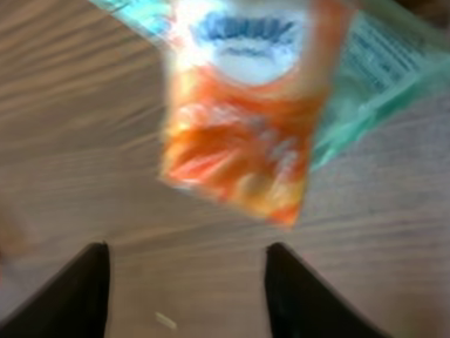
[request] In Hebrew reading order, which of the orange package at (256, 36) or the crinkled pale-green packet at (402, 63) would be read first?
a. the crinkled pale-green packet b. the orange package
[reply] a.
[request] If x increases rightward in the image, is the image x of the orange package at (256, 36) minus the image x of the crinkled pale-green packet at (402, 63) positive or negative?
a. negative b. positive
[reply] a.
